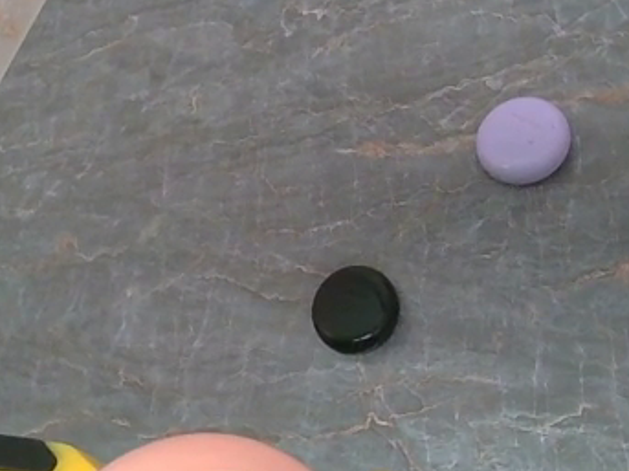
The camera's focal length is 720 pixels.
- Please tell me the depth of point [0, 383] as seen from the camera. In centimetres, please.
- The depth is 50.1 cm.
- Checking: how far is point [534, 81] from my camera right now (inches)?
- That's 16.3 in.
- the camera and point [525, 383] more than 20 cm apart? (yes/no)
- Yes
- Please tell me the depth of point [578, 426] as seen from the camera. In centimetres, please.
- Depth: 33.7 cm.
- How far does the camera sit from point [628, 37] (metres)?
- Depth: 0.401 m.
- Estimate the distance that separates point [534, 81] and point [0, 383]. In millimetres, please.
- About 408 mm apart.
